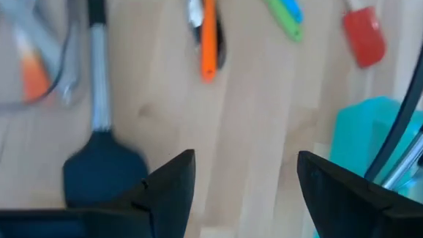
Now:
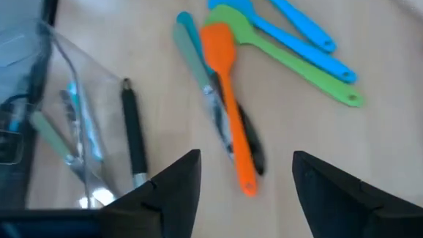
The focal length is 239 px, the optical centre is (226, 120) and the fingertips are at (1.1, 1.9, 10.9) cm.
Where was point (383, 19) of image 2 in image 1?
out of view
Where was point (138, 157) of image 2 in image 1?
[97, 7]
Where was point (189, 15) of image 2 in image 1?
out of view
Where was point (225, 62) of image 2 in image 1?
out of view
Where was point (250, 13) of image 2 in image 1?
out of view
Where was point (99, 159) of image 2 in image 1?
out of view
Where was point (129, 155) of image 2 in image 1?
[87, 4]
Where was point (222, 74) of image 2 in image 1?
out of view
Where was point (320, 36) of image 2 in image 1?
out of view
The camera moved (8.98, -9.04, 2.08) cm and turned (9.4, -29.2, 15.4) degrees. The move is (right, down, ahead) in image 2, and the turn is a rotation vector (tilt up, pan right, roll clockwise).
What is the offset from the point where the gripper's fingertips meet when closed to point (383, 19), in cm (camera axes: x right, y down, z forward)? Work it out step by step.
Match in image 1: out of view, so can't triangulate
Depth ≈ 25.8 cm
Right of the camera ≈ 17.1 cm
Down from the camera ≈ -11.1 cm
From the fingertips = (right, down, depth) - fingertips = (17.1, -11.1, 25.8) - (1.1, 1.9, 10.9) = (16.0, -13.0, 14.9) cm
Between the fingers? no
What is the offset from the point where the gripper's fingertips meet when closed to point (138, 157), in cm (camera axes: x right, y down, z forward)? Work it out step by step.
Match in image 1: (97, 7)
Lens distortion: small
Corrected for the turn = (97, 7) rotated by (-9.4, 29.2, -15.4) degrees = (216, 80)
Disparity in x = 216 - 138 = 78 px
Pixels from centre = 216 - 226 = -10 px
Depth = (focal length × move right - pixels from centre × move ahead) / disparity = (239 × 8.98 - (-10) × 2.08) / 78 = (2146.22 - (-20.8)) / 78 = 2167.02 / 78 = 27.8 cm
Right of the camera = (x - centre x) × depth / focal length = (138 - 226) × 27.8 / 239 = -10.2 cm
Down from the camera = (y - centre y) × depth / focal length = (157 - 120) × 27.8 / 239 = 4.3 cm
From the fingertips = (right, down, depth) - fingertips = (-10.2, 4.3, 27.8) - (1.1, 1.9, 10.9) = (-11.3, 2.4, 16.9) cm
Between the fingers? no
